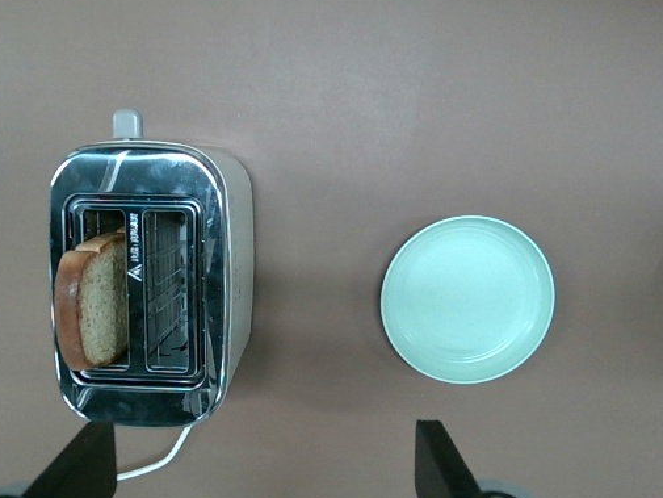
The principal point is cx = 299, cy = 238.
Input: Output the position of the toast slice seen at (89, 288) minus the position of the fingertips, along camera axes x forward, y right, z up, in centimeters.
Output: (23.6, -15.5, 2.3)
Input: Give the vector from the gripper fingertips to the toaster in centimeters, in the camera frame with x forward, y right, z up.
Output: (25.1, -8.7, 9.4)
